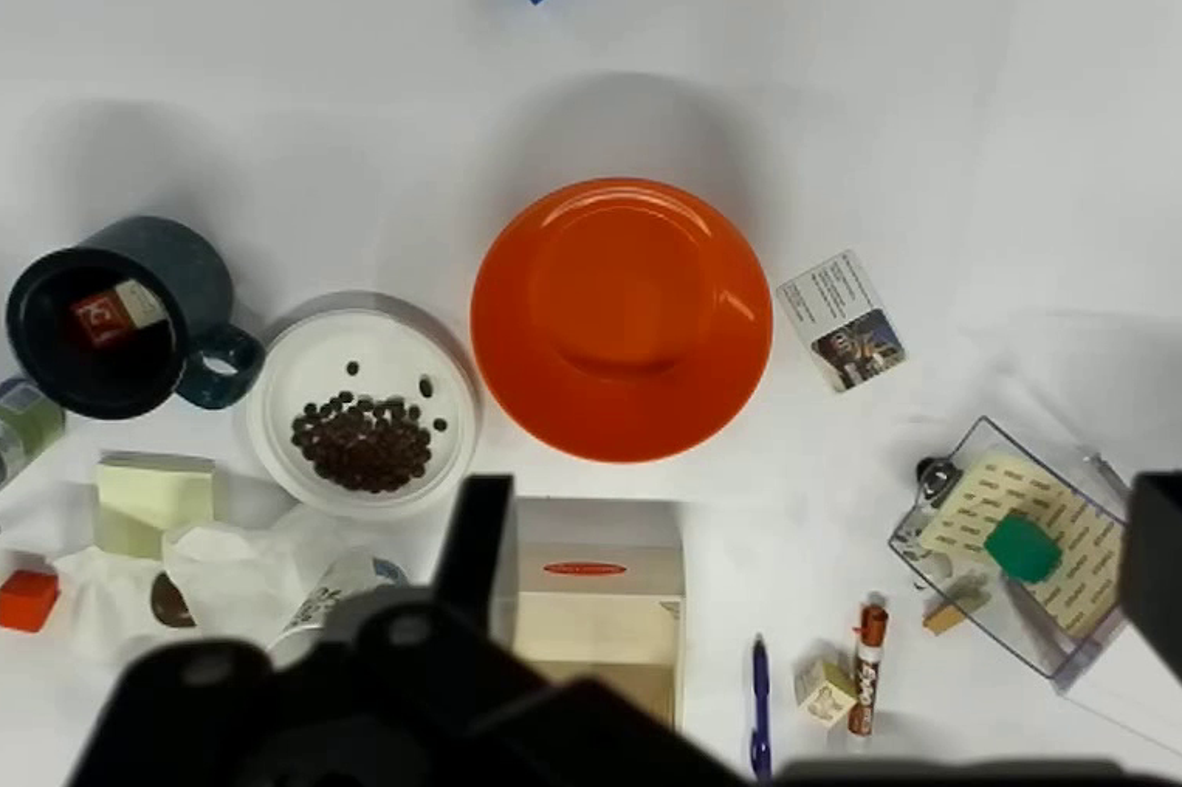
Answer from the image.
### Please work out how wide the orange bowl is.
17.5 centimeters

